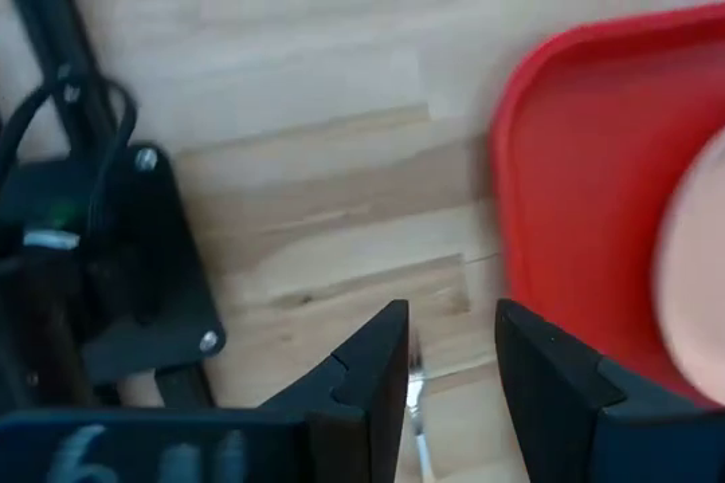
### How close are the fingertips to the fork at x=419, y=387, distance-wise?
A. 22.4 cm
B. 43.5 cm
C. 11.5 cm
A. 22.4 cm

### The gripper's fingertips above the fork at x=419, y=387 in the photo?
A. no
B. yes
B. yes

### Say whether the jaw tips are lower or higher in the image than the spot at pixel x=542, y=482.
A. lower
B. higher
B. higher

